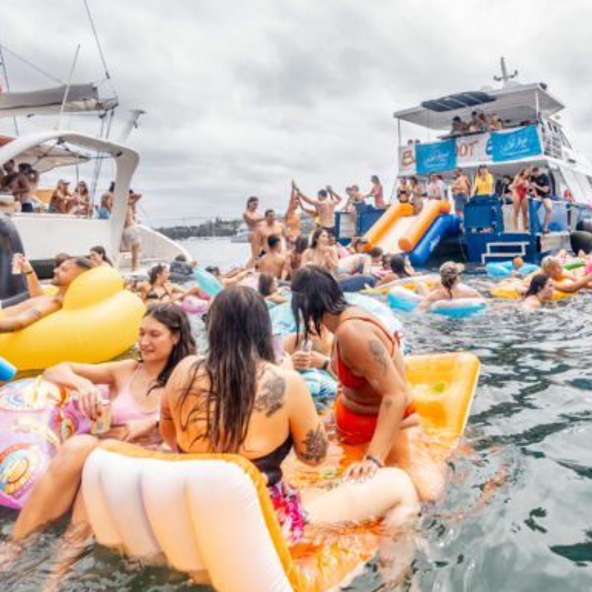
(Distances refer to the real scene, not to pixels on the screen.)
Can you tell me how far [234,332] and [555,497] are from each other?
196 centimetres

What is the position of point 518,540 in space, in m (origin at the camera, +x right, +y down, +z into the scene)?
(1.04, 1.11, 2.45)

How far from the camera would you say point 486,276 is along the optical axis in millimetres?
12904

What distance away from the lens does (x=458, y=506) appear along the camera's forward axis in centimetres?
277

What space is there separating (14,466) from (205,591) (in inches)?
58.5

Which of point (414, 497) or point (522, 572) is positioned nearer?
point (522, 572)

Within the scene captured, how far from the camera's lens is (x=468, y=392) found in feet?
12.4

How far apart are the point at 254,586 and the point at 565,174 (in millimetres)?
18583

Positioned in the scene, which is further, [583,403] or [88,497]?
[583,403]

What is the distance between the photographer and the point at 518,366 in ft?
17.0

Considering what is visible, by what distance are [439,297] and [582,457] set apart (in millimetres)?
5179

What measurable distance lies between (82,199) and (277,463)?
15.6m

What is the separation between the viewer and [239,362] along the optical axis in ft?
7.35

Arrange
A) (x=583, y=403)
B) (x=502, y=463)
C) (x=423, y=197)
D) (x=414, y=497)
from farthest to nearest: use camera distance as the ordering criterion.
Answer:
(x=423, y=197)
(x=583, y=403)
(x=502, y=463)
(x=414, y=497)

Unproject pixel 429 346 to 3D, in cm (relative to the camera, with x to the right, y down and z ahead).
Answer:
(169, 61, 639)

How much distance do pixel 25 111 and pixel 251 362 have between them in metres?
17.0

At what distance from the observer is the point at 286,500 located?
236 cm

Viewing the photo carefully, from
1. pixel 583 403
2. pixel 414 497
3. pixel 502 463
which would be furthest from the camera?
pixel 583 403

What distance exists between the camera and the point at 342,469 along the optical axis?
10.3ft

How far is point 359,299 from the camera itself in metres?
5.79

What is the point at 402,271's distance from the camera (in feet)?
35.5

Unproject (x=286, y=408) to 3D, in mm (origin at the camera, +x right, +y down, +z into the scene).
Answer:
(-21, 459, 2299)

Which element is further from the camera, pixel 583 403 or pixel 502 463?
pixel 583 403
